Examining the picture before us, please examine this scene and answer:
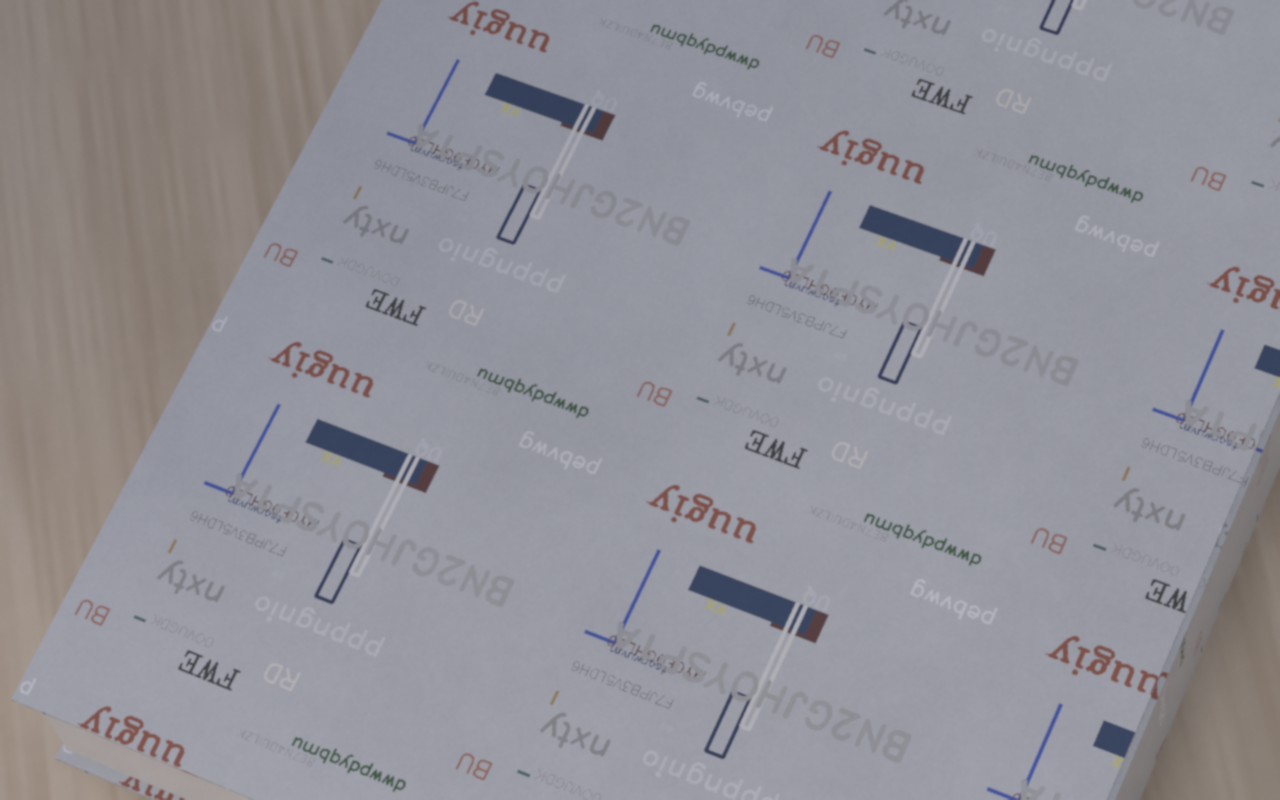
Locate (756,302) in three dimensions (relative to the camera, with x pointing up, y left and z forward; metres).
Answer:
(0.016, -0.019, 0.647)

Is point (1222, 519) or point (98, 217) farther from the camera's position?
point (98, 217)

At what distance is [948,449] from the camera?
0.633 meters

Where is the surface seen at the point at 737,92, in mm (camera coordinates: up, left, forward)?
(50, -16, 663)

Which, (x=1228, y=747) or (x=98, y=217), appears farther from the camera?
(x=98, y=217)

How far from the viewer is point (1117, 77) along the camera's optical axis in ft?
2.154

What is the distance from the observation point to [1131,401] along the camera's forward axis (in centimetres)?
63.3

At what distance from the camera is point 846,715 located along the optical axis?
61.7cm

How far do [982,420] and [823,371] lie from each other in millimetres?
27

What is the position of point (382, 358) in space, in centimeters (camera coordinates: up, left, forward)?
(0.7, 4.1, 65.0)

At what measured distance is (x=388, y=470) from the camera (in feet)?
2.107

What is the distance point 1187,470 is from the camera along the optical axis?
62.7 cm

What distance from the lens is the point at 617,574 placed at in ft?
2.069

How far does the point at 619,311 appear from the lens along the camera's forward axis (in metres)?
0.649

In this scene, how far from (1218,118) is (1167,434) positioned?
5.6 centimetres

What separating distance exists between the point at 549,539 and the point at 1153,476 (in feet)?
0.310

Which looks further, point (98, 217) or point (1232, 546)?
point (98, 217)

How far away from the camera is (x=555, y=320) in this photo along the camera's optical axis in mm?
650

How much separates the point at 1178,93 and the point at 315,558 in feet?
0.518

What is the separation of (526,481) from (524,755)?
0.046 metres

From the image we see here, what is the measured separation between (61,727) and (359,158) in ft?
0.344
